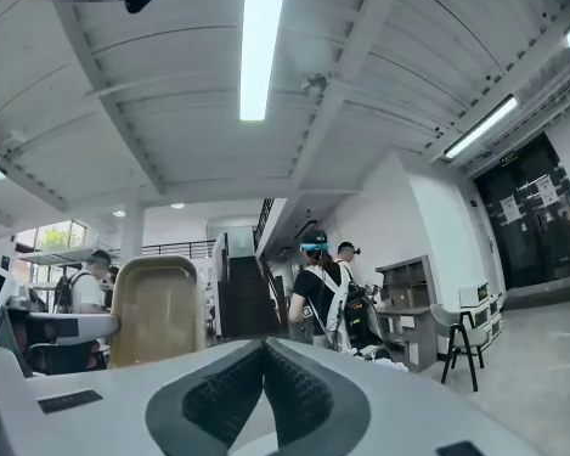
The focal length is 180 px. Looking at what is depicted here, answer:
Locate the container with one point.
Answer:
(156,304)

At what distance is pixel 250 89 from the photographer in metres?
1.14

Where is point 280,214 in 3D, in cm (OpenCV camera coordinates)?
(-9.5, -27.2, 374.6)

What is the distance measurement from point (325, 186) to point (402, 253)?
164.2 cm

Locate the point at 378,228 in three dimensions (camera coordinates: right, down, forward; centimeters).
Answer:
(155.5, -1.8, 296.8)

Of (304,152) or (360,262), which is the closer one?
(304,152)

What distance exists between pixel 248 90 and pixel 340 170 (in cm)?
225.6

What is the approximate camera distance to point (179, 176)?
2.41 meters

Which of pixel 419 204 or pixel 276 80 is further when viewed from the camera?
pixel 419 204

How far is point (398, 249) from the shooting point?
100.72 inches

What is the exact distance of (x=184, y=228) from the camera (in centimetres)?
506.3

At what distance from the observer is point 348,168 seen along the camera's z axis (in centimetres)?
304.4

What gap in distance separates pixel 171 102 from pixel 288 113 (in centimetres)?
120.2

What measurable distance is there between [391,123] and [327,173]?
124.7 centimetres

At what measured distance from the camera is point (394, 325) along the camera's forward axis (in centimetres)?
244.7

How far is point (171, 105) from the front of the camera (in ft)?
4.71

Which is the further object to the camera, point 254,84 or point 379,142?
point 379,142

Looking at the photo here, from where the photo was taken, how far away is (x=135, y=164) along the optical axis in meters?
1.75
